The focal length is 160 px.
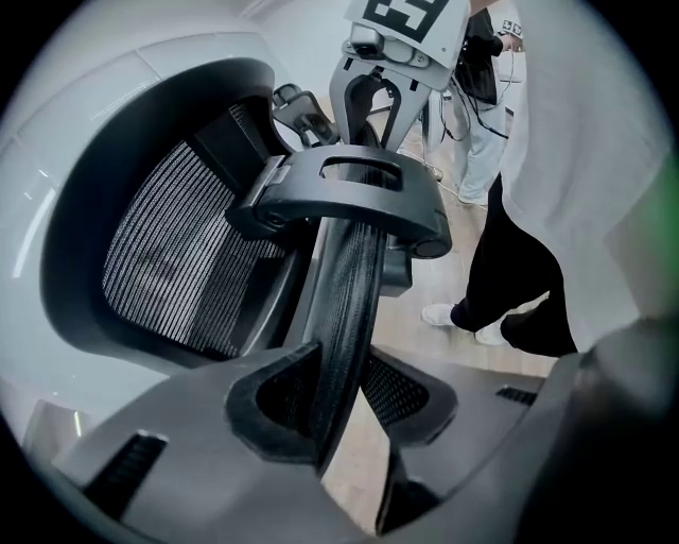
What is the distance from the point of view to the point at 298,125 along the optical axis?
3.948 ft

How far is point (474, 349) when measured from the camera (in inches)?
22.52

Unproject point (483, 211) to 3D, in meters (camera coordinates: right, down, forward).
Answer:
(0.954, -0.388, 0.832)

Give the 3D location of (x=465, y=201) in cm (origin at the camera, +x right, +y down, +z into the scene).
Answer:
(87.4, -48.1, 91.2)

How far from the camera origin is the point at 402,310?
81.0 cm

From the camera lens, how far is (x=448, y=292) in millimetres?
746

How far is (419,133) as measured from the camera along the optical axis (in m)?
1.46

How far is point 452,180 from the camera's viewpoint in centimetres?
102.0

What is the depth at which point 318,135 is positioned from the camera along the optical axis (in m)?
1.27

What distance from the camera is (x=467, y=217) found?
866 millimetres

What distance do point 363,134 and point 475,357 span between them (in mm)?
910

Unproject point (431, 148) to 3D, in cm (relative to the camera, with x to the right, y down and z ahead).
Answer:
(53.5, -72.2, 74.2)

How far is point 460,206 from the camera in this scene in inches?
35.96
